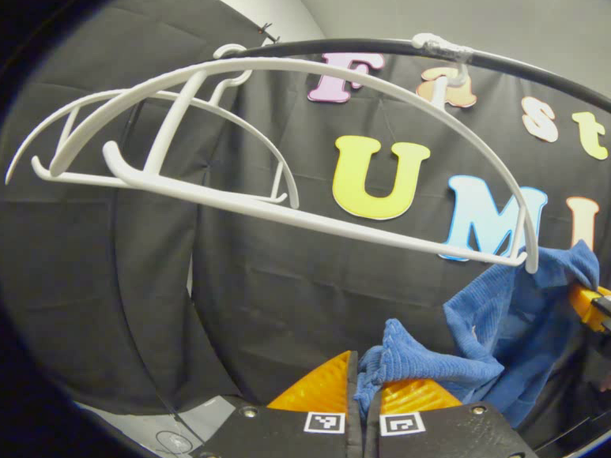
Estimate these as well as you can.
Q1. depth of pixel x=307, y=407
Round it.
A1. About 7 cm

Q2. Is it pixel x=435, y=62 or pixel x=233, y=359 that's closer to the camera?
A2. Pixel x=435, y=62

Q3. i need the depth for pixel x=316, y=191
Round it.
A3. About 85 cm

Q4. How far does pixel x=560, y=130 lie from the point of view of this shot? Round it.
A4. About 50 cm

